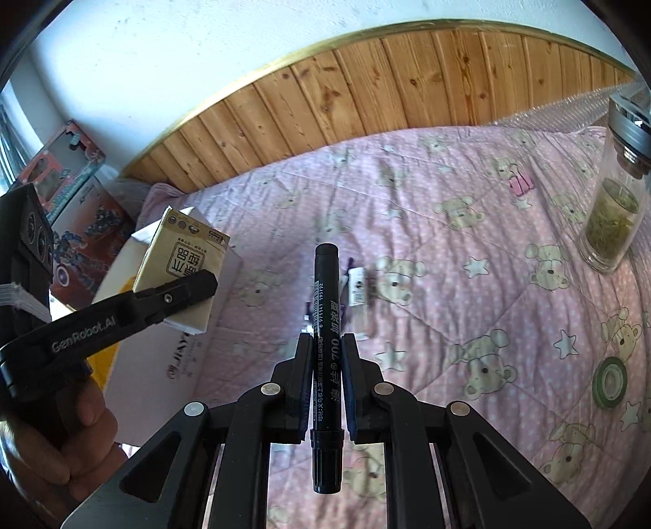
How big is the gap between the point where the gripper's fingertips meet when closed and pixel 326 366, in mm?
20

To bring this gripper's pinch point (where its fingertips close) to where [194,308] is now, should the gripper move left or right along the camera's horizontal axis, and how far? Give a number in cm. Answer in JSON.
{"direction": "left", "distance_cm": 8.1}

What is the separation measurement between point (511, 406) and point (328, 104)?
1.805 ft

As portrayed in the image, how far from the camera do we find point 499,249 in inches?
8.73

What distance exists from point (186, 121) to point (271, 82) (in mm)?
267

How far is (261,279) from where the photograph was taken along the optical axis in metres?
0.334

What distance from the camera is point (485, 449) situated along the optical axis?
47 mm

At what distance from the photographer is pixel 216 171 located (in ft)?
2.053

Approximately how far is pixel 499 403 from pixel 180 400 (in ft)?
1.067

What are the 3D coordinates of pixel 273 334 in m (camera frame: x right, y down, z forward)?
(-0.058, 0.066, 0.274)

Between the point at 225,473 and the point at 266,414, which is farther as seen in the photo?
the point at 266,414

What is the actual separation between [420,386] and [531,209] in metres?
0.254

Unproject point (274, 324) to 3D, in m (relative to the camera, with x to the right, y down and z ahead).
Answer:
(-0.059, 0.056, 0.281)

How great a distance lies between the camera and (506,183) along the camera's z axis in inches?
10.43

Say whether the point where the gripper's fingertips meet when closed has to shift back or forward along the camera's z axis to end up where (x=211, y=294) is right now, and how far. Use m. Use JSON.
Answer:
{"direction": "forward", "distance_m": 0.019}

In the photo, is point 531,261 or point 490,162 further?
point 490,162

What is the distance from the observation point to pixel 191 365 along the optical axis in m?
0.259

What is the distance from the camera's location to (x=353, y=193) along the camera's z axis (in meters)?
0.367

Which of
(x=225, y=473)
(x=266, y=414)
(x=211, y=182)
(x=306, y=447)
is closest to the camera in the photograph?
(x=225, y=473)

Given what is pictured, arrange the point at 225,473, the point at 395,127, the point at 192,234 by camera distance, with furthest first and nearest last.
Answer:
the point at 395,127, the point at 192,234, the point at 225,473

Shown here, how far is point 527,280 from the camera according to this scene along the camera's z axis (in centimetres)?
18.9

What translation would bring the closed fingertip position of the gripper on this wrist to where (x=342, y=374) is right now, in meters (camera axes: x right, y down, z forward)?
(0.007, 0.008, -0.022)

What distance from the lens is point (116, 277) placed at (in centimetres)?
34.0

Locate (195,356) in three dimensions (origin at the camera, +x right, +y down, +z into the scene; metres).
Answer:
(-0.161, 0.100, 0.268)

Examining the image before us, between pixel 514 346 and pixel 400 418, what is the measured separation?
0.177m

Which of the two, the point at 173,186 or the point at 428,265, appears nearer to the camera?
the point at 428,265

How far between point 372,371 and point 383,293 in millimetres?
165
